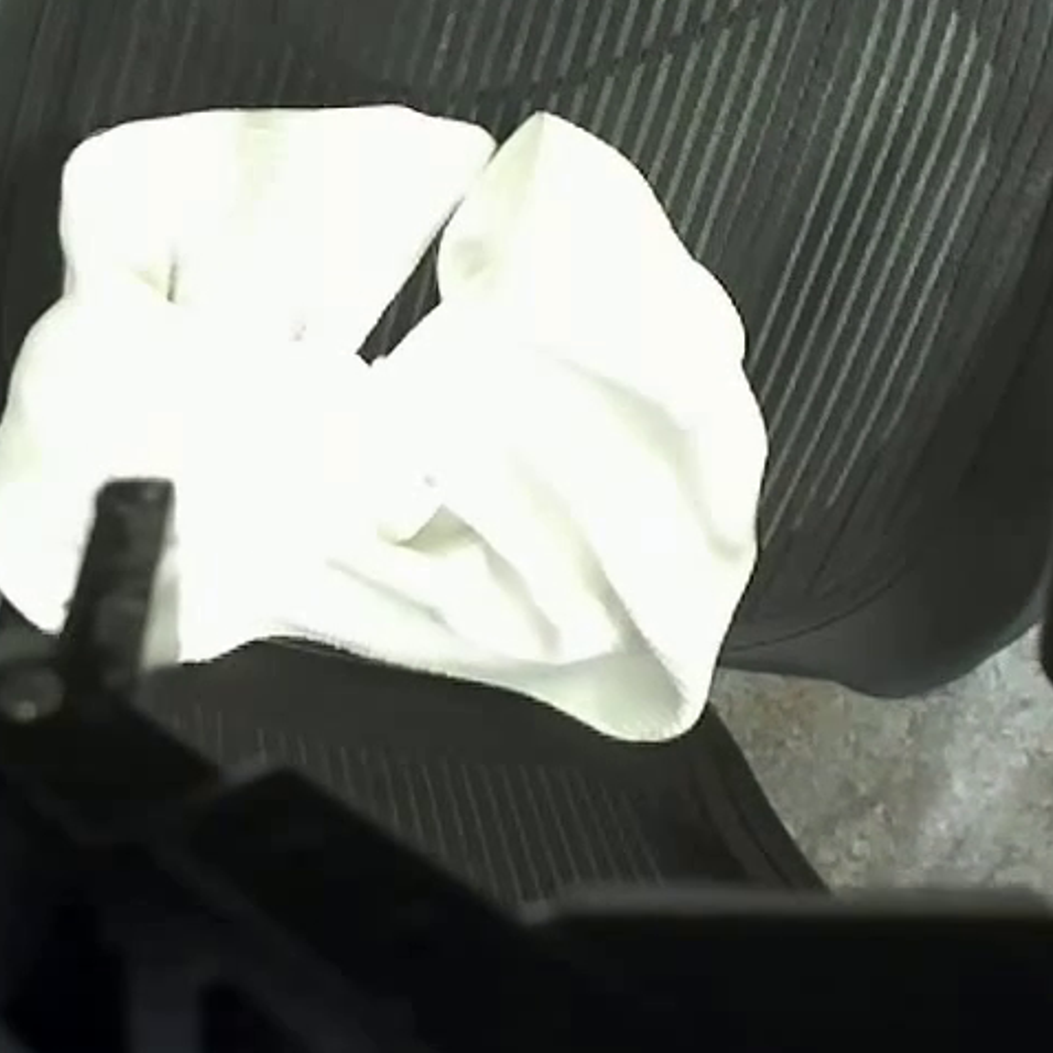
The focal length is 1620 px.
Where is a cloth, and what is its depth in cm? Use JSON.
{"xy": [470, 503], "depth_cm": 67.2}
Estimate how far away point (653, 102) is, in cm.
67.7
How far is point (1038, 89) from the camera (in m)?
0.678
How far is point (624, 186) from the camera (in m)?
0.636
